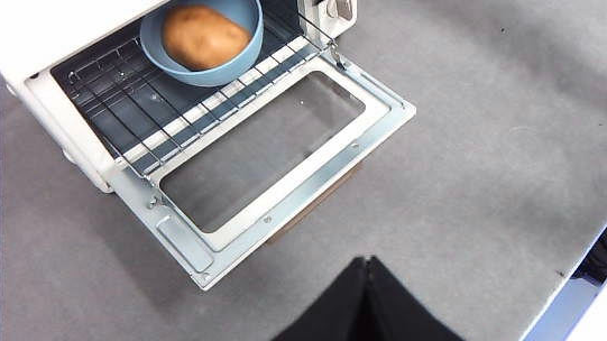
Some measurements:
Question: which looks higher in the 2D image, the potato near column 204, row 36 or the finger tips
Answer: The potato near column 204, row 36

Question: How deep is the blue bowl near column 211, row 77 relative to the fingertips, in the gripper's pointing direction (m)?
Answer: 0.408

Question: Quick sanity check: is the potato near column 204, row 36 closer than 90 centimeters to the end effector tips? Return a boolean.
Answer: True

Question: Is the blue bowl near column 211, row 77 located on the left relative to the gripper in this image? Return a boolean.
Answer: True

